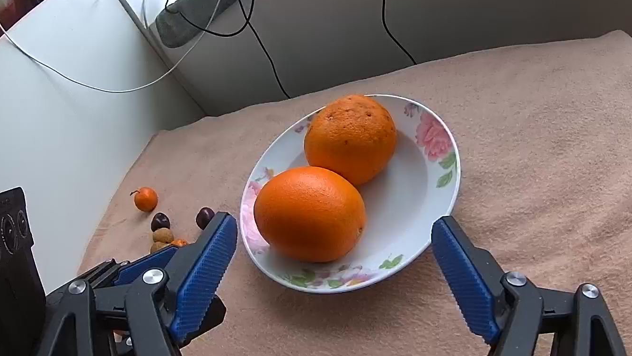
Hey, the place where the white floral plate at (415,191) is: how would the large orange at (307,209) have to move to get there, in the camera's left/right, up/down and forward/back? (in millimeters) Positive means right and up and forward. +74, +4, +34
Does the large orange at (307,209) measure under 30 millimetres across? No
